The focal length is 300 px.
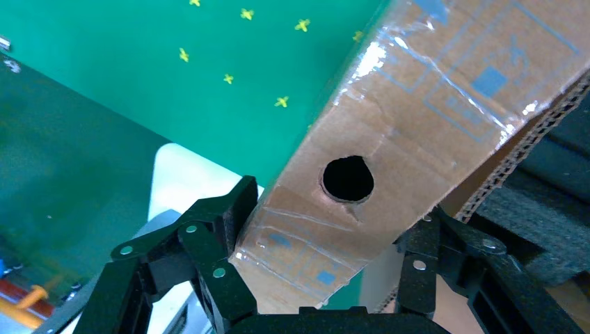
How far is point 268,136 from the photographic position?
1.173 ft

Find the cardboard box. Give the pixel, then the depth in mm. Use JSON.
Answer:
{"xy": [411, 118], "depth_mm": 85}

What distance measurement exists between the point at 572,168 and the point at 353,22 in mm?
268

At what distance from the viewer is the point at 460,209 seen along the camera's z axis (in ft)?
0.47

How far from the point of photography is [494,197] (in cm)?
27.2

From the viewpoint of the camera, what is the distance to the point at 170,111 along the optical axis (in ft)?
1.24

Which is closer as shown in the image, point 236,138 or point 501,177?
point 501,177

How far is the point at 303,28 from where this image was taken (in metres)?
0.29

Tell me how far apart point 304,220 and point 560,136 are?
1.092 ft

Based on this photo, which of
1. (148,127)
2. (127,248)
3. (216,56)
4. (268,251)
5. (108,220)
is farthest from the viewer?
(108,220)

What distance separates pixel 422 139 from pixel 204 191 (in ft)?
2.58

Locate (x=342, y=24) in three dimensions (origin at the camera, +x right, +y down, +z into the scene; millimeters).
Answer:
(42, -136, 281)

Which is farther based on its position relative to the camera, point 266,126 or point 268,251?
point 266,126

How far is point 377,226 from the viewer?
105 mm

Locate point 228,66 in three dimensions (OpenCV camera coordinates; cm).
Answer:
(-7.5, -11.4, 33.2)

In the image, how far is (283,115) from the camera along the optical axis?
1.116 ft

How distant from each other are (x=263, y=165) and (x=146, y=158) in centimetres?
55.6

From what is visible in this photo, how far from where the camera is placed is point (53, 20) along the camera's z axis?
36.7cm
